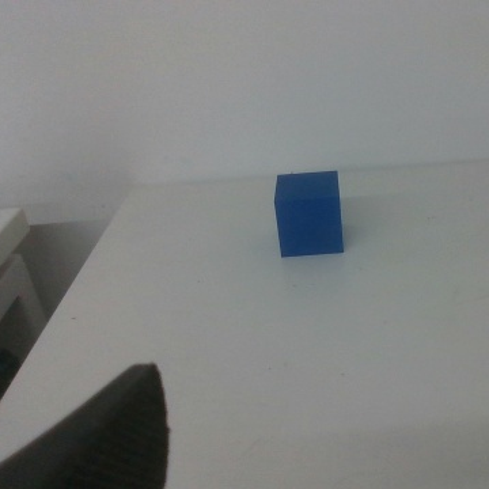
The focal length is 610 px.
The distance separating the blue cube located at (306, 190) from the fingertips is 36.9 cm.
